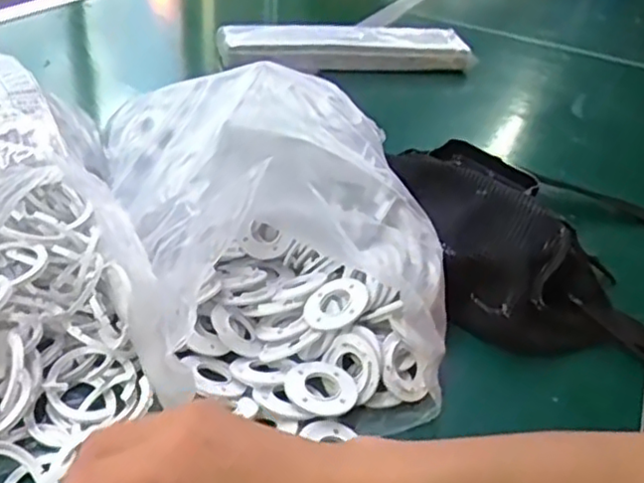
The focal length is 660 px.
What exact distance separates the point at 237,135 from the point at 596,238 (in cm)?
46.3

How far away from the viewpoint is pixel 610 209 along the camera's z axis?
0.700m

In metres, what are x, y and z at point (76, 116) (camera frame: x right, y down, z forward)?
(-0.221, -0.112, 0.592)

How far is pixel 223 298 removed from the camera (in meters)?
0.457

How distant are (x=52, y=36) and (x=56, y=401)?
0.859m

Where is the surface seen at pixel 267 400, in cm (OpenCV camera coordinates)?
(-3.3, 9.6, 40.0)

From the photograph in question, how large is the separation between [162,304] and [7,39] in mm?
893

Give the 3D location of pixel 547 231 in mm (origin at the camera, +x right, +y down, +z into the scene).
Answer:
(173, -8, 507)

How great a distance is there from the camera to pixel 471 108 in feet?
3.193

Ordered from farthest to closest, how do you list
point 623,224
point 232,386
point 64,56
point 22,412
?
point 64,56
point 623,224
point 232,386
point 22,412

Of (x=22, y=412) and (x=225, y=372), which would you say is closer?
(x=22, y=412)

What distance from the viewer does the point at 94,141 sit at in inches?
22.97

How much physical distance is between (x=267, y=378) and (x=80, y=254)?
0.472 feet

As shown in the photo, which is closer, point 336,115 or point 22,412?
point 22,412

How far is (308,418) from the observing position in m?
0.388

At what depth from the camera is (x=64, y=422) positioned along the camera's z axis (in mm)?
382

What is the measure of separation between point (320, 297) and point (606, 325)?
22.0 centimetres

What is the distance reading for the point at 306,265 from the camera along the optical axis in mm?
503

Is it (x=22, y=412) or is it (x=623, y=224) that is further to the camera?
(x=623, y=224)

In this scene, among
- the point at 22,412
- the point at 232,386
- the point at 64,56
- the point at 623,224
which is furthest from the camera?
the point at 64,56

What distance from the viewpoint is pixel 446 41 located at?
103.6 centimetres

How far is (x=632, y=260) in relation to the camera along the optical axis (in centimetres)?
75.0

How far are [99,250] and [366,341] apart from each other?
0.179m
